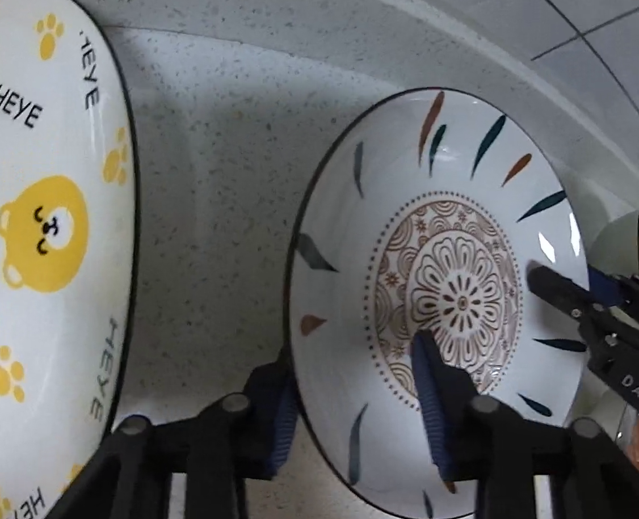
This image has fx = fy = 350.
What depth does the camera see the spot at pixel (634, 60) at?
About 12.3cm
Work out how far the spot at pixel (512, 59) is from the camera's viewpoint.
About 15.6cm
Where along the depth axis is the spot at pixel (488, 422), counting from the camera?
About 6.9cm
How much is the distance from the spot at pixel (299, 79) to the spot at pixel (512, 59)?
About 12.3cm
